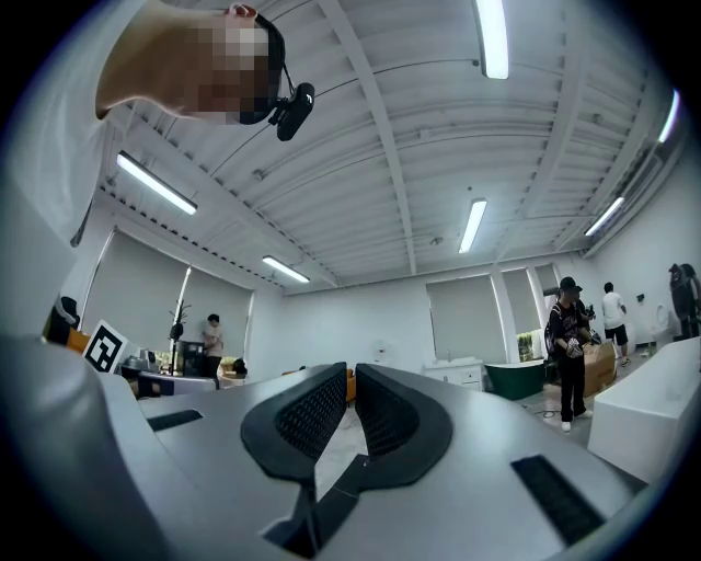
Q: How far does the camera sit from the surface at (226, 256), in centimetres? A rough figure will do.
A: Around 314 centimetres
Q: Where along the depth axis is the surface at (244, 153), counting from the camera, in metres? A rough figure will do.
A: Around 1.26 metres
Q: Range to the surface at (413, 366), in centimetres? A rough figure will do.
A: Around 310 centimetres
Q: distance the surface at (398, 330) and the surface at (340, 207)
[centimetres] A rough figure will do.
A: Around 278 centimetres
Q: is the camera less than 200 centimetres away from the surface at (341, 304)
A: No
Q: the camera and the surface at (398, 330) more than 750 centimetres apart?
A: No
